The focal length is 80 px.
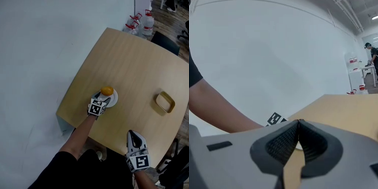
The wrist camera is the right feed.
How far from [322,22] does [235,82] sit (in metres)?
1.70

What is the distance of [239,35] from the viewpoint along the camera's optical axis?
0.48 meters

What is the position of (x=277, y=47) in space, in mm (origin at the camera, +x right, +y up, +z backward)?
(-67, 426, -627)

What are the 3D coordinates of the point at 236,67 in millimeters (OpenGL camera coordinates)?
(-351, 182, -508)

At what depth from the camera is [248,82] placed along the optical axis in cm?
55.3

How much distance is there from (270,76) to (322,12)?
1930 mm

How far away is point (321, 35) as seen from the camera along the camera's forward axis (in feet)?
2.91

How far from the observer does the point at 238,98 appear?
1.736 feet

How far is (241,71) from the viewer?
52.7 centimetres

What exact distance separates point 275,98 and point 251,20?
74.5 cm

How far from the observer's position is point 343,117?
15.29 inches

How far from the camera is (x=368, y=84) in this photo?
1834 mm

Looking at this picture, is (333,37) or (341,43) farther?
(341,43)

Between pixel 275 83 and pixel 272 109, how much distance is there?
21.6 cm

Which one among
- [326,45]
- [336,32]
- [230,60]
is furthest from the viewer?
[336,32]

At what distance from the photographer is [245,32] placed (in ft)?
1.63

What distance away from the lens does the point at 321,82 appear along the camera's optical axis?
884mm

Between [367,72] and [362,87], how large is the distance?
12.824ft

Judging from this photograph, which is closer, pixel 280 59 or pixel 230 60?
pixel 230 60

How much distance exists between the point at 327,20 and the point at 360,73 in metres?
1.40

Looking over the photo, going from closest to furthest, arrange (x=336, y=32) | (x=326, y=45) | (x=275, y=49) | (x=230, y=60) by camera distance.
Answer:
1. (x=230, y=60)
2. (x=275, y=49)
3. (x=326, y=45)
4. (x=336, y=32)

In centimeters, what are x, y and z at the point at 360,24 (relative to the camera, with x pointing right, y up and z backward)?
(323.6, 298.1, -131.3)

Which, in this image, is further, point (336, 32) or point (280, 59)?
point (336, 32)
